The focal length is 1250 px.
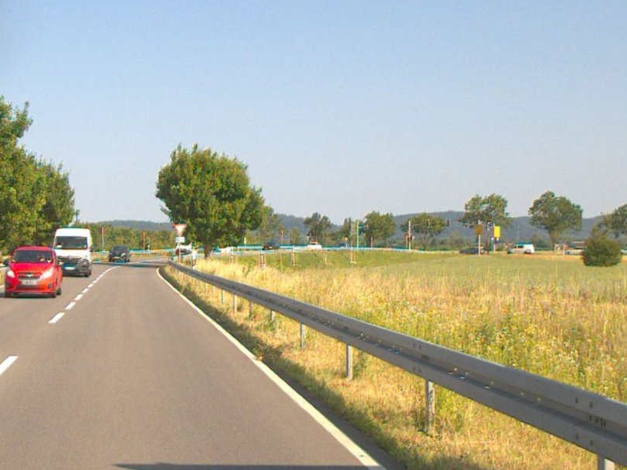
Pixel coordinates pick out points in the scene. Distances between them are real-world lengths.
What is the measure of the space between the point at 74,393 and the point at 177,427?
8.33 feet

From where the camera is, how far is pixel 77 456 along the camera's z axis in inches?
359

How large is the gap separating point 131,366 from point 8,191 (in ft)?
173

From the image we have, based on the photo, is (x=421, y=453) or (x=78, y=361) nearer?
(x=421, y=453)

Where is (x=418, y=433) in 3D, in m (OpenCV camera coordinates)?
(0.85, 1.55, 10.39)

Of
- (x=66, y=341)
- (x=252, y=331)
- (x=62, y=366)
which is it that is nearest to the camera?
(x=62, y=366)

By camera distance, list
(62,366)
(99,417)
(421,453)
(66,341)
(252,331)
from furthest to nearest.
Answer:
(252,331)
(66,341)
(62,366)
(99,417)
(421,453)

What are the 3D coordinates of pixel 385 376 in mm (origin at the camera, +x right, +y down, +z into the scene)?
(885, 1682, 15805)

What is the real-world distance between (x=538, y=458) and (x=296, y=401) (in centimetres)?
366

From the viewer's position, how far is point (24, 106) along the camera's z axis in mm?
68834

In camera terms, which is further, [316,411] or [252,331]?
[252,331]

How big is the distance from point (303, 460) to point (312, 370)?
6198mm

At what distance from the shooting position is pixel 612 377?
12611 millimetres

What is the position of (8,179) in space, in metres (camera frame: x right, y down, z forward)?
(-16.67, -2.92, 67.09)

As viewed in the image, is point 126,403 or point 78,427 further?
point 126,403

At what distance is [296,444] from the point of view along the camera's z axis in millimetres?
9962

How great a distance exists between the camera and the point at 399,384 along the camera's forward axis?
14.6 metres

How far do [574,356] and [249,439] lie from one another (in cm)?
552

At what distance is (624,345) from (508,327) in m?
3.29

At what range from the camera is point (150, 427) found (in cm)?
1070

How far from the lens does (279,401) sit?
12704mm

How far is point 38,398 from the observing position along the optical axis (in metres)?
12.5

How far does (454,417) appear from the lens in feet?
35.7
